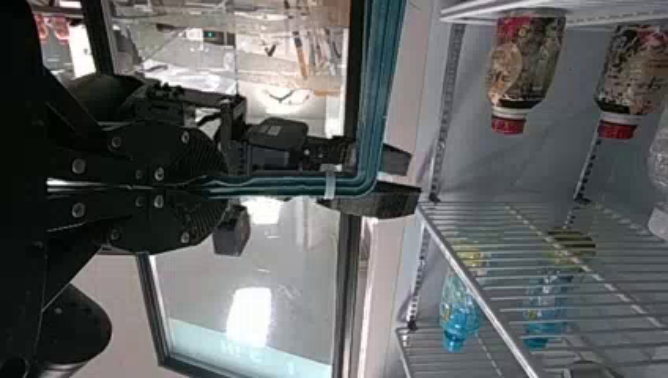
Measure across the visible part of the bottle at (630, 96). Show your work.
Actual span ≈ 13.0 cm
Edges: (630, 25), (630, 137)
Span in pixels = 137 - 25 = 112 px
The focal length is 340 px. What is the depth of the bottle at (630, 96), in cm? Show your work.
Distance from the camera = focal length · actual span / span in pixels = 340 · 13.0 / 112 = 39.5 cm
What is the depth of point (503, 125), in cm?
40.4
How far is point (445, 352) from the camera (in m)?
0.714
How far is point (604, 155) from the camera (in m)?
0.586
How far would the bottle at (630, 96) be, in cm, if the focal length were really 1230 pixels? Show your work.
Distance from the camera = focal length · actual span / span in pixels = 1230 · 13.0 / 112 = 142.8 cm
